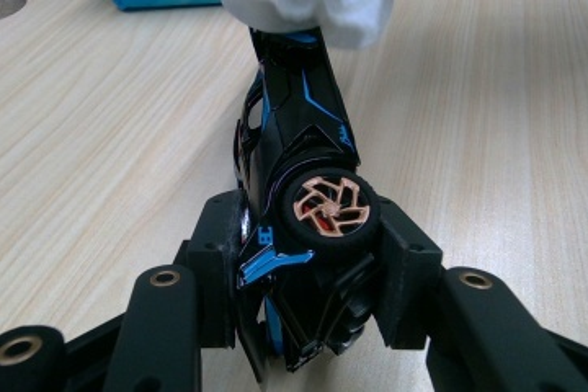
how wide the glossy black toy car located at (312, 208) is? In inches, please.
1.3 inches.
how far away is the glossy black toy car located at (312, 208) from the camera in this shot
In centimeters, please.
8.2 centimeters.
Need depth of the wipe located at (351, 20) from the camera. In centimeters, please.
11.9 centimeters.
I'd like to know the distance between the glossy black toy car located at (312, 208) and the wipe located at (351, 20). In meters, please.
0.075 meters.
